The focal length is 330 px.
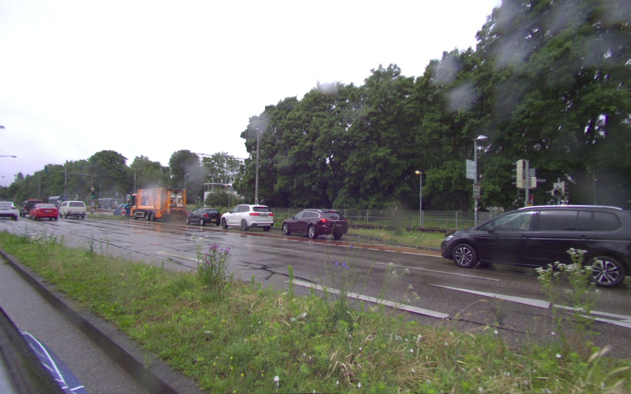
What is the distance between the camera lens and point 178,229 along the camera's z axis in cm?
3230

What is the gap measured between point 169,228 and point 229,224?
11.2m

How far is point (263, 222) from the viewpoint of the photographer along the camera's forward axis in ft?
71.2

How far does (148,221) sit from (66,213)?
10626mm

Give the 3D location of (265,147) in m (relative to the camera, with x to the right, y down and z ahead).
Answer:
(-6.17, -6.34, 44.48)

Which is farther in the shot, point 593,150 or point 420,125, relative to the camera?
point 420,125

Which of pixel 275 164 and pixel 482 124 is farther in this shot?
pixel 275 164

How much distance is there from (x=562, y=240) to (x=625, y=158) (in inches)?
651

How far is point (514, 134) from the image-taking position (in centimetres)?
2278

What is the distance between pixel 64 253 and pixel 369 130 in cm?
2776

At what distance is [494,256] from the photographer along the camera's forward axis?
800cm

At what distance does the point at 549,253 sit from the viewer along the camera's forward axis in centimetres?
724

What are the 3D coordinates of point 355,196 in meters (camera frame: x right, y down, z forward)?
(4.80, 0.05, 35.28)

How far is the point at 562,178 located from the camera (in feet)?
69.0

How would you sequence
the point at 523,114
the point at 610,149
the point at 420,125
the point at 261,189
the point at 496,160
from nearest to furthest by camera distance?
1. the point at 610,149
2. the point at 523,114
3. the point at 496,160
4. the point at 420,125
5. the point at 261,189

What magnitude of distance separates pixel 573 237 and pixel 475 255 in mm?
2097

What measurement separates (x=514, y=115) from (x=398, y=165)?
37.2ft

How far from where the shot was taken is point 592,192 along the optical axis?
21.3 meters

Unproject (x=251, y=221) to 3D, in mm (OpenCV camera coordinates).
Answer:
(-3871, 1612, 21328)

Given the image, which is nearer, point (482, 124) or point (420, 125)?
point (482, 124)

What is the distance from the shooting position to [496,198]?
77.8 ft

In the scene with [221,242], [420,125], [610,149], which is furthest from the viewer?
[420,125]

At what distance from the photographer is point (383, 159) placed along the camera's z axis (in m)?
37.7
